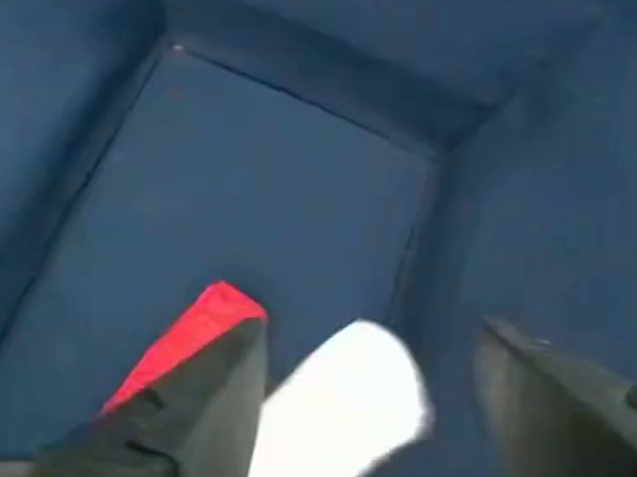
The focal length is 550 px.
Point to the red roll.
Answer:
[186, 345]

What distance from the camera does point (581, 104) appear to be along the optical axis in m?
0.229

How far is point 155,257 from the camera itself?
33.5 centimetres

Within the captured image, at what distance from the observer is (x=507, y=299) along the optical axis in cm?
23.0

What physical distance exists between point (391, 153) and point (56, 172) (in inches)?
8.06

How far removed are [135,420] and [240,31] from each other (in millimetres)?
308

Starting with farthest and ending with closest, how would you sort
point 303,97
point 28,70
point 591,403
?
point 303,97 → point 28,70 → point 591,403

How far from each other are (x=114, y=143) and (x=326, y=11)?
152 millimetres

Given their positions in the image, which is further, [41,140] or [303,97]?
[303,97]

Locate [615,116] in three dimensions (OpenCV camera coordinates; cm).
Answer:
(11.1, -4.6, 20.4)

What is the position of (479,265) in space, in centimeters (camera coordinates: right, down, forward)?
(7.8, 1.3, 26.5)

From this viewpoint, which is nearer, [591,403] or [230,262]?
[591,403]

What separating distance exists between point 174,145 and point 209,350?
0.282m

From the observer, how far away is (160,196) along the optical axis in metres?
0.343

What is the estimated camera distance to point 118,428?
64 mm

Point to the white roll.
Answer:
(333, 409)

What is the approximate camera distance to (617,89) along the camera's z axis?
8.19 inches

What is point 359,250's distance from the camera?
0.354 metres

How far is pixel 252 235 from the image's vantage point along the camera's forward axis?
0.347m
